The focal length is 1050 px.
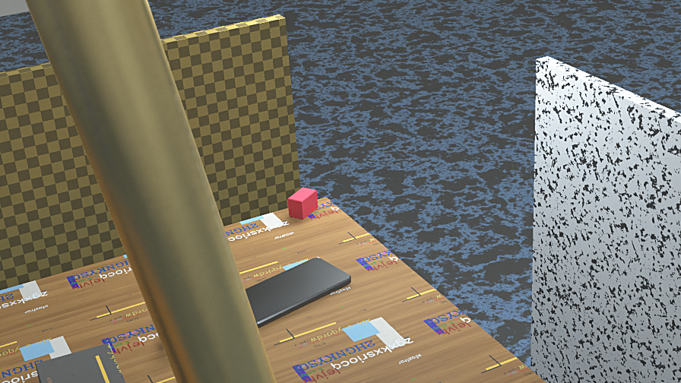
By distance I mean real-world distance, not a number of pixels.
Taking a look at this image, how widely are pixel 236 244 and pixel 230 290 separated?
0.705m

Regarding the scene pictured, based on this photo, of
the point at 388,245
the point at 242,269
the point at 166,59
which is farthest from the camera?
the point at 388,245

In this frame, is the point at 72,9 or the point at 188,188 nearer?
the point at 72,9

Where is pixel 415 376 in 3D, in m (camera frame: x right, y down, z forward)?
(0.074, 0.184, 1.045)

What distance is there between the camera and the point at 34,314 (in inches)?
47.07

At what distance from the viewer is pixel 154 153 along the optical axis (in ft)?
1.813

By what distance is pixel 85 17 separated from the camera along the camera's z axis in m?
0.513

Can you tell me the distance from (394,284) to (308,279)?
0.098m

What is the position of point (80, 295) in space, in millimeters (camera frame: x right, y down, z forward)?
(-303, 121, 1226)

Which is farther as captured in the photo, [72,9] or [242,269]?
[242,269]

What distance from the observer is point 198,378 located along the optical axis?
623 mm

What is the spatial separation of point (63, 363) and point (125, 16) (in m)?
0.616

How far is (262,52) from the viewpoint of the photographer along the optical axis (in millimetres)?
1416

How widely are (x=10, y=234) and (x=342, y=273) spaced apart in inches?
17.60

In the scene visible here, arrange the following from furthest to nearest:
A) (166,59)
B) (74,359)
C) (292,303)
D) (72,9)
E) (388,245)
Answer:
1. (388,245)
2. (292,303)
3. (74,359)
4. (166,59)
5. (72,9)

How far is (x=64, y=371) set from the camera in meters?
1.041

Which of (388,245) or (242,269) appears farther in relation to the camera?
(388,245)

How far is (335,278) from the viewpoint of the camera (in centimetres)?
120.7

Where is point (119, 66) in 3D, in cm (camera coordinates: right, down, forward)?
(-11.1, -6.3, 52.7)

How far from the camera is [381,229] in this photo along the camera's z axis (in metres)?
2.955

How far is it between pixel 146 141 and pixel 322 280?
67.4cm

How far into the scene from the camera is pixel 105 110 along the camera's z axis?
0.536 metres

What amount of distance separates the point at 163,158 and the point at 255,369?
6.07 inches
